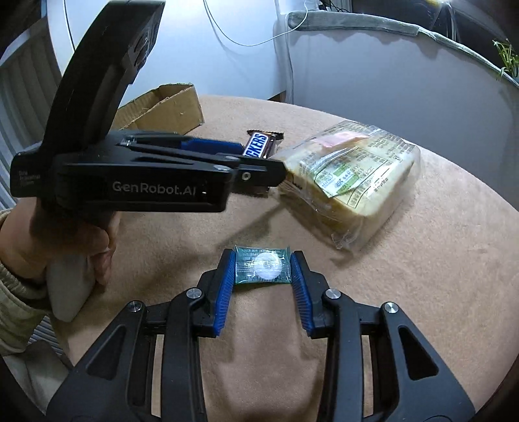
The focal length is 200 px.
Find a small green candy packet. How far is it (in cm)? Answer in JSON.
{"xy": [262, 265], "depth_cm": 12.2}
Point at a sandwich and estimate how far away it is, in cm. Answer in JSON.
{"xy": [350, 182], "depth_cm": 11.2}
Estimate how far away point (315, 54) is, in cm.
50.3
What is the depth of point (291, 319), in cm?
10.2
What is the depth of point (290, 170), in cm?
13.4
